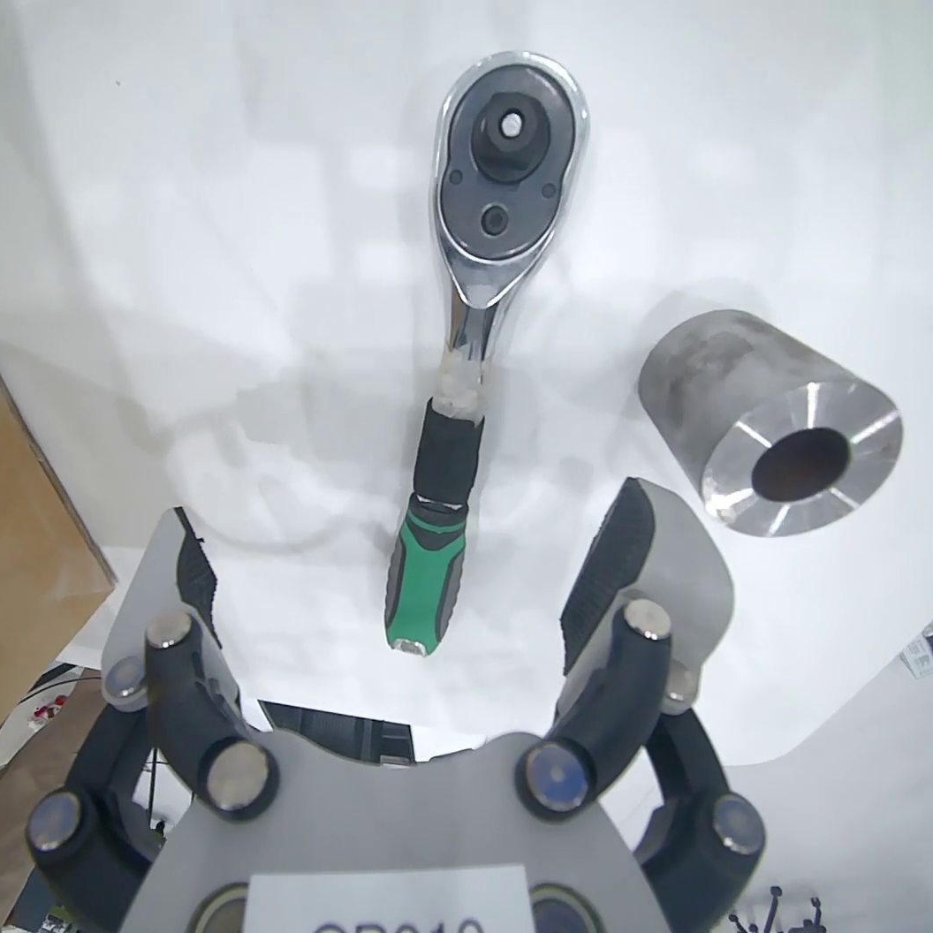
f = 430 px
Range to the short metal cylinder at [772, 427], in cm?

Estimated at 8.1 cm.

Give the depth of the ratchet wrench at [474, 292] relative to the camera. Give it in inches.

The depth is 4.1 in.

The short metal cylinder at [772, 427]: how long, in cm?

I'd say 5.9 cm.

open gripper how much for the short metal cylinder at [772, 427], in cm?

I'd say 4.1 cm.

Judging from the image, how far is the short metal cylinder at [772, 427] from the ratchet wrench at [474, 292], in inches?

Somewhere around 2.8 in.

